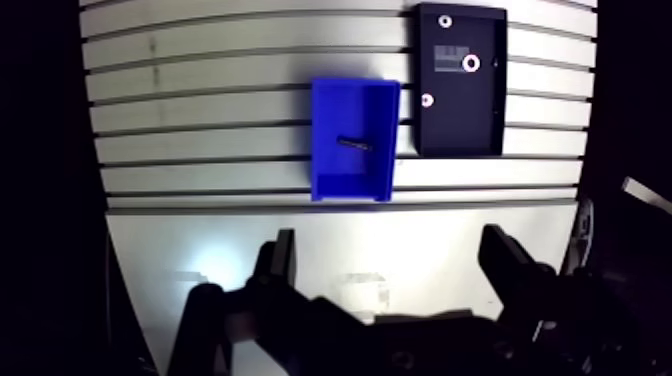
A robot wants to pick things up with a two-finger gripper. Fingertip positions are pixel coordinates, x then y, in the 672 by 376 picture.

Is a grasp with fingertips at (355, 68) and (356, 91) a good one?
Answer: Yes

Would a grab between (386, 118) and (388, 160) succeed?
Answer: No

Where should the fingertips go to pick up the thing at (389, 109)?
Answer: [[368, 133], [407, 135]]

